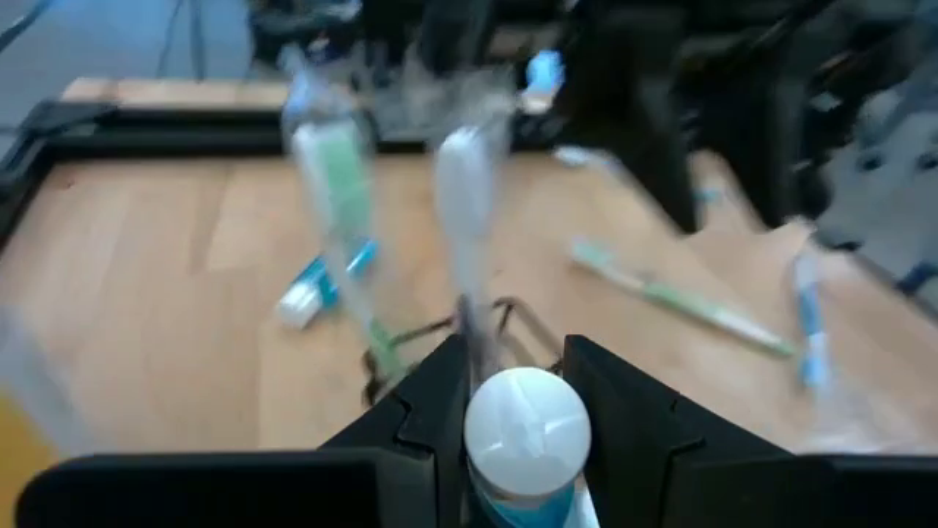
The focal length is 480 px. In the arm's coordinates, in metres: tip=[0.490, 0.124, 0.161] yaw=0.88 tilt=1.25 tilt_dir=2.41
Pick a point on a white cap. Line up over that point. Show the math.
White cap: pixel (528, 426)
Where the gripper would land: below the picture
Error right in the picture ≈ -0.002 m
Error up in the picture ≈ -0.029 m, after correcting for the viewing angle (in raw pixels, the point is above the landing spot)
Picture right, in the arm's axes = (cos(yaw), sin(yaw)) = (cos(0.88), sin(0.88)) = (0.637, 0.771)
Picture up, in the arm's axes = (-sin(yaw), cos(yaw)) = (-0.771, 0.637)
Move = error right · picture right + error up · picture up = -0.002 · (0.637, 0.771) + (-0.029) · (-0.771, 0.637) = (0.021, -0.020) m
Target = tip + move = (0.490, 0.124) + (0.021, -0.020) = (0.511, 0.104) m
Length of the move = √(0.021² + (-0.020)²) = 0.029 m
Lined up before moving (within 0.02 m)? 0.029 ≥ 0.02, so no
